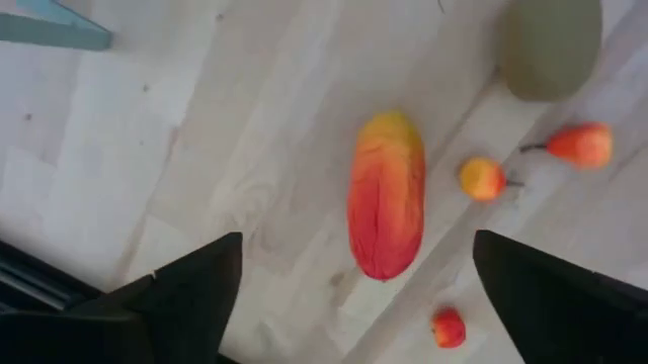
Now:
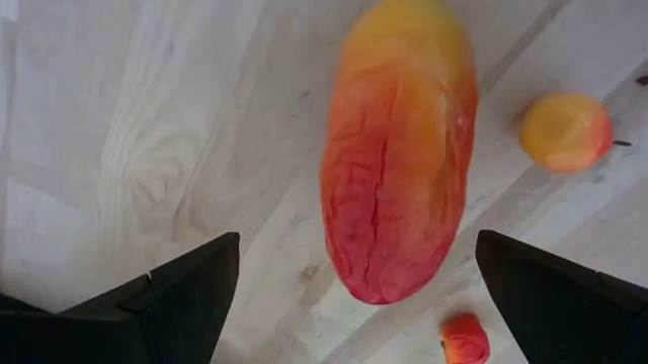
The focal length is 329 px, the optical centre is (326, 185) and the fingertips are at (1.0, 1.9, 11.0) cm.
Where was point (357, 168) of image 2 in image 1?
[365, 198]
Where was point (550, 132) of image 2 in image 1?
[471, 179]
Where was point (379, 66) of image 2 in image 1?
[375, 148]
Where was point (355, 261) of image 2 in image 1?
[367, 250]
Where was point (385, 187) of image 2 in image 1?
[380, 207]
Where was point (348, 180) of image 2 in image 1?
[361, 204]
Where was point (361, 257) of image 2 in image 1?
[370, 247]
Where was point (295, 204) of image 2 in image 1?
[328, 230]
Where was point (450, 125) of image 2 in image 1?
[409, 173]
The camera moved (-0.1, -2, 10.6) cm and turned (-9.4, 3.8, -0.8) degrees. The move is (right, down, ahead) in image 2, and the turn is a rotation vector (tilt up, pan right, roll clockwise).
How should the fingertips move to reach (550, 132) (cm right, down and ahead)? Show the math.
In image 1: (471, 179)
Lens distortion: small
Without the rotation = (471, 179) rotated by (9.4, -3.8, 0.8) degrees = (448, 127)
Parallax in x = 448 - 550 = -102 px
Pixels from centre = 448 - 326 = 122 px
Depth = (focal length * move right - pixels from centre * move ahead) / parallax = (329 * (-0.1) - 122 * 10.6) / (-102) = (-32.9 - 1293.2) / (-102) = -1326.1 / (-102) = 13.0 cm
Right of the camera = (x - centre x) * depth / focal length = (550 - 326) * 13.0 / 329 = 8.9 cm
Down from the camera = (y - centre y) * depth / focal length = (132 - 185) * 13.0 / 329 = -2.1 cm
From the fingertips = (right, down, depth) - fingertips = (8.9, -2.1, 13.0) - (1.0, 1.9, 11.0) = (7.9, -4.0, 2.0) cm
Between the fingers? no
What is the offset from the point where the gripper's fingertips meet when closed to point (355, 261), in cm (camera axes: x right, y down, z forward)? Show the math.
In image 1: (367, 250)
Lens distortion: small
Without the rotation = (367, 250) rotated by (9.4, -3.8, 0.8) degrees = (344, 195)
Parallax in y = 195 - 261 = -66 px
Pixels from centre = 195 - 185 = 10 px
Depth = (focal length * move down - pixels from centre * move ahead) / parallax = (329 * (-2) - 10 * 10.6) / (-66) = (-658 - 106) / (-66) = -764 / (-66) = 11.6 cm
Right of the camera = (x - centre x) * depth / focal length = (355 - 326) * 11.6 / 329 = 1.0 cm
Down from the camera = (y - centre y) * depth / focal length = (261 - 185) * 11.6 / 329 = 2.7 cm
From the fingertips = (right, down, depth) - fingertips = (1.0, 2.7, 11.6) - (1.0, 1.9, 11.0) = (0.0, 0.8, 0.6) cm
Between the fingers? yes
